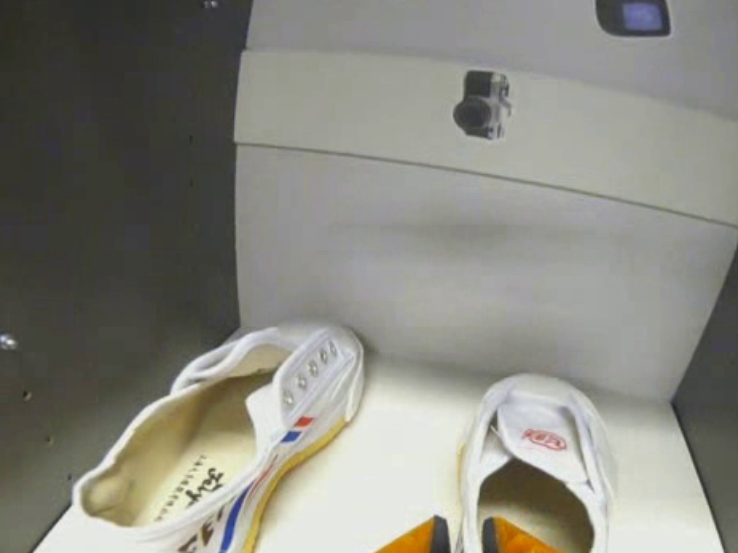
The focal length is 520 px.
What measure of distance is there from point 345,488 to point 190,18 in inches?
12.89

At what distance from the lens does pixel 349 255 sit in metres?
0.377

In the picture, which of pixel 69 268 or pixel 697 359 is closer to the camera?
pixel 69 268

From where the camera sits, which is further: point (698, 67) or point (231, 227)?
point (231, 227)

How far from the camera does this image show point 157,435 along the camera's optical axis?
0.225m

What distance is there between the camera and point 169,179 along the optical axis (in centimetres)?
30.1

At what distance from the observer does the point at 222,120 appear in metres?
0.342

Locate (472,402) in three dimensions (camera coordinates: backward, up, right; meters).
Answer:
(-0.357, -0.103, 0.072)

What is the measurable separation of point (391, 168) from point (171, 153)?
14.4 cm

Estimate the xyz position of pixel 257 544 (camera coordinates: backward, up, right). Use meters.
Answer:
(-0.227, -0.151, -0.063)

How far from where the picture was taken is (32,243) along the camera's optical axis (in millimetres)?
205

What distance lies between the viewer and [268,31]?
1.077 feet

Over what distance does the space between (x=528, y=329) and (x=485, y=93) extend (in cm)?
19.2

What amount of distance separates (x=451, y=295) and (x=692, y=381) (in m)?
0.192

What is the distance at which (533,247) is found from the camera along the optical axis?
338 mm

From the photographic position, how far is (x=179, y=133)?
299mm

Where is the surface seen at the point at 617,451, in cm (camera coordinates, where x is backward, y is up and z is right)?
(-30.0, -13.4, 16.2)

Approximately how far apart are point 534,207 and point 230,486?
10.26 inches

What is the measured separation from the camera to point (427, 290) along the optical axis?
37.2cm

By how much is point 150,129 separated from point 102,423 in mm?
190

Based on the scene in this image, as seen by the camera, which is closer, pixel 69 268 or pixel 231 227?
pixel 69 268
